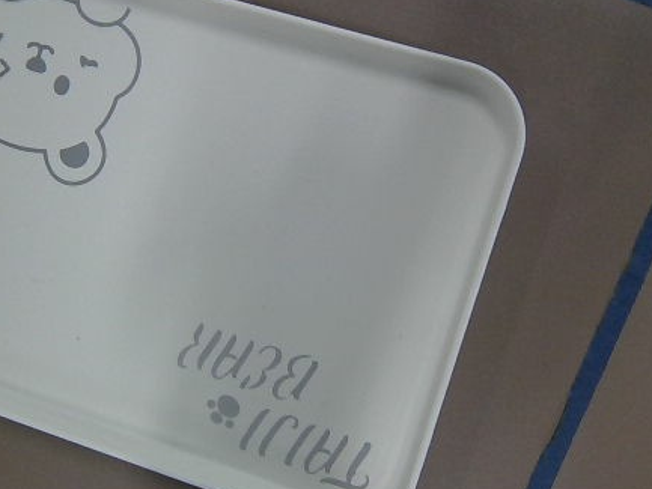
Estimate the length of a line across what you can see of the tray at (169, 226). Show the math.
Actual size ~ 22.3 cm
Opposite edges: (101, 450), (229, 0)
Size in pixels = sqrt((229 - 101)**2 + (450 - 0)**2) = 468 px
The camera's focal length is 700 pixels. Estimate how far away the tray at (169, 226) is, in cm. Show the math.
Depth = focal length * actual size / size in pixels = 700 * 22.3 / 468 = 33.4 cm
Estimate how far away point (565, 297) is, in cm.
31.3
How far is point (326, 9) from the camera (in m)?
0.323
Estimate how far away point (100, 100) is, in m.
0.338
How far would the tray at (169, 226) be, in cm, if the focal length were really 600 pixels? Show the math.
Depth = focal length * actual size / size in pixels = 600 * 22.3 / 468 = 28.6 cm
